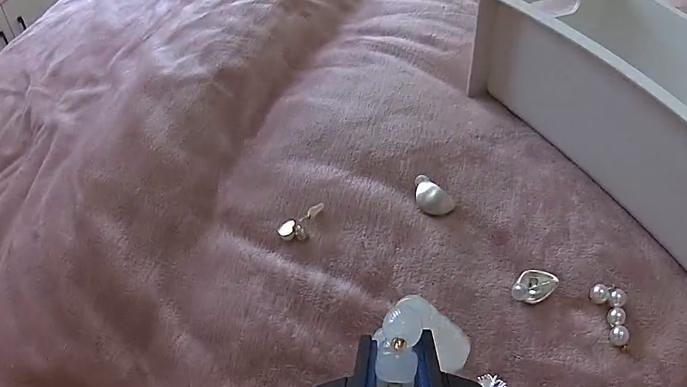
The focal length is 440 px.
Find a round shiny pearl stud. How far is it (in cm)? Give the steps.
Location: (434, 196)
Edge pixels: (414, 186), (449, 213)
Size in the image = √((449 - 414)² + (213 - 186)²) = 44 px
Physical size ≈ 2.7 cm
Depth = focal length × physical size / size in the image = 440 × 2.7 / 44 = 27.0 cm
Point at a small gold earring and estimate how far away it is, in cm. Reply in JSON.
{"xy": [300, 223], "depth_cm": 26.4}
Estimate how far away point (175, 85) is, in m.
0.316
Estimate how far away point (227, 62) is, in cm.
33.5
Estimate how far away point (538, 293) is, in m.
0.244
